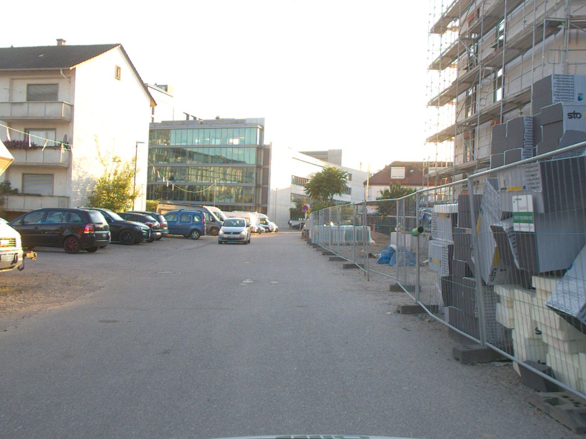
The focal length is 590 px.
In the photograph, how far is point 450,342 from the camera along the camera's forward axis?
24.9ft

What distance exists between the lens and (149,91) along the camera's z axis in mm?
45998

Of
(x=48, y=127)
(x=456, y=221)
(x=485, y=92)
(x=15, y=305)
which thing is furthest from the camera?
(x=48, y=127)

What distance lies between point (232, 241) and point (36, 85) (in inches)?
642

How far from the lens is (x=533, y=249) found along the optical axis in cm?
518

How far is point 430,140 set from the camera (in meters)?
33.2

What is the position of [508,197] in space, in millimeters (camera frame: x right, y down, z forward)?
(2072, -205, 5674)

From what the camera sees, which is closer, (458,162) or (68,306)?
(68,306)

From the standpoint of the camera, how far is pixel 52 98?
1500 inches

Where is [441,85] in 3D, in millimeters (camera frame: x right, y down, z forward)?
(7919, -6827, 31596)

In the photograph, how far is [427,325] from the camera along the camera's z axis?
8.74m

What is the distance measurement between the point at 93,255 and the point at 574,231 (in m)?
19.7

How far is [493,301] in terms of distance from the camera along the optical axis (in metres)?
6.78

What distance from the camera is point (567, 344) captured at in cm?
519

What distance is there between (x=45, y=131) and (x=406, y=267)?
107ft

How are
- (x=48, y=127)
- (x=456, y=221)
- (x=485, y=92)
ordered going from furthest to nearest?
(x=48, y=127), (x=485, y=92), (x=456, y=221)

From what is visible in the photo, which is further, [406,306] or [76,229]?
[76,229]

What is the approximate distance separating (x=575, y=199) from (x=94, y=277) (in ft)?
40.3

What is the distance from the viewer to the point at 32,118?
3690 cm

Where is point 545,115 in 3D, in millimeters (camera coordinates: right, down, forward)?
(3149, -1239, 7372)

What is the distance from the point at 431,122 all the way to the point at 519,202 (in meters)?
29.9

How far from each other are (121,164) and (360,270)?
29.5m

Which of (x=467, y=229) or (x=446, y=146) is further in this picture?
(x=446, y=146)
